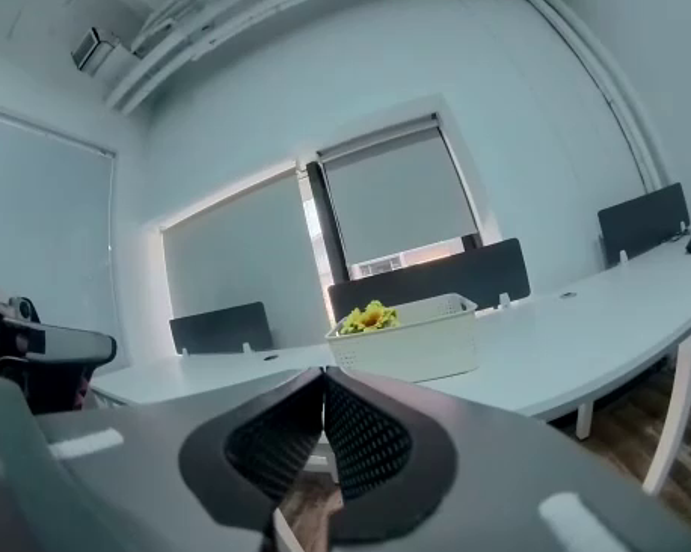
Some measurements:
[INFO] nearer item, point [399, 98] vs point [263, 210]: Point [399, 98]
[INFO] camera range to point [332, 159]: 117.8 cm
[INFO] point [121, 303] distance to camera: 113.6 cm
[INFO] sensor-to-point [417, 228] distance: 111.5 cm
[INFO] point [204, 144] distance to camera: 122.4 cm
